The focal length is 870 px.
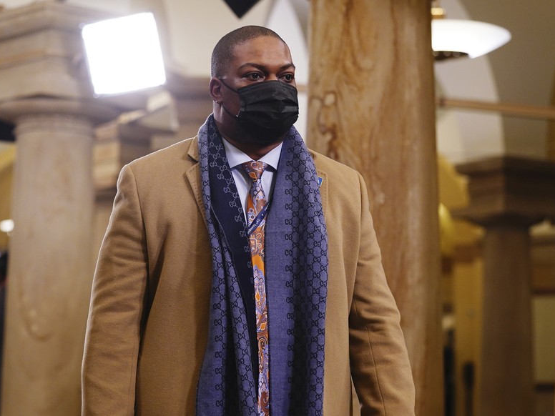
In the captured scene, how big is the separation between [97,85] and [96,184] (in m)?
4.20

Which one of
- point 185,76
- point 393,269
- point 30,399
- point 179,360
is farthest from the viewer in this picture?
point 185,76

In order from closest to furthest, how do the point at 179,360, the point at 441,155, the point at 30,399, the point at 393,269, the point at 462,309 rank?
the point at 179,360 < the point at 393,269 < the point at 30,399 < the point at 441,155 < the point at 462,309

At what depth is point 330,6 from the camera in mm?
3593

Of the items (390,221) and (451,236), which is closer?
(390,221)

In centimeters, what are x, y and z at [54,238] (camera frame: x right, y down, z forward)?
(-152, 21, 598)

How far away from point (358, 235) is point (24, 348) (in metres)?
3.99

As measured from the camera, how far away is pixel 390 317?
8.18 ft

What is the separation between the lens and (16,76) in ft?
20.2

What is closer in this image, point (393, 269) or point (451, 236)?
point (393, 269)

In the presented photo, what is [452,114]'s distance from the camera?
1077cm

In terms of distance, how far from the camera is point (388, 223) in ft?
11.3

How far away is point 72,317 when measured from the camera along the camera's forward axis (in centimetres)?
599

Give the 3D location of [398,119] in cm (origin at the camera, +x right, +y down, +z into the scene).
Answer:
(48, -35, 349)

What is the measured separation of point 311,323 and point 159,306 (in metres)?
0.42

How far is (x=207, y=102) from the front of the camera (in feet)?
26.4

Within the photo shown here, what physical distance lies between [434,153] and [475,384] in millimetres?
11495

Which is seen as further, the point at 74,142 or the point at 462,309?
the point at 462,309

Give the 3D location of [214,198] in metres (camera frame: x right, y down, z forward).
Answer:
(-0.17, -0.03, 2.37)

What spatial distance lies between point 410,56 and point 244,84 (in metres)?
1.36

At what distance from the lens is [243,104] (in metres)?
2.35

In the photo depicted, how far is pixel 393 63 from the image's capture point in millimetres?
3515

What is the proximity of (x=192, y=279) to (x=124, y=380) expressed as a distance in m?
0.33
